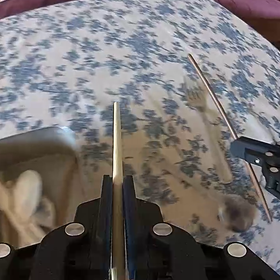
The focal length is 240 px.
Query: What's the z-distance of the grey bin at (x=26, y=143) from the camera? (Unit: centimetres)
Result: 25.5
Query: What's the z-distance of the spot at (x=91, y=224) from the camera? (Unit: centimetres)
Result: 8.3
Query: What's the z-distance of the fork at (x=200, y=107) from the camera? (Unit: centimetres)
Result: 35.2
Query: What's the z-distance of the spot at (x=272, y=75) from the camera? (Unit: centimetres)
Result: 41.6
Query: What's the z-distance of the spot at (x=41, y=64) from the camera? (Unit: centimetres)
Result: 39.9
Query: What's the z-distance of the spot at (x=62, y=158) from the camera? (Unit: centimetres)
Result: 28.5
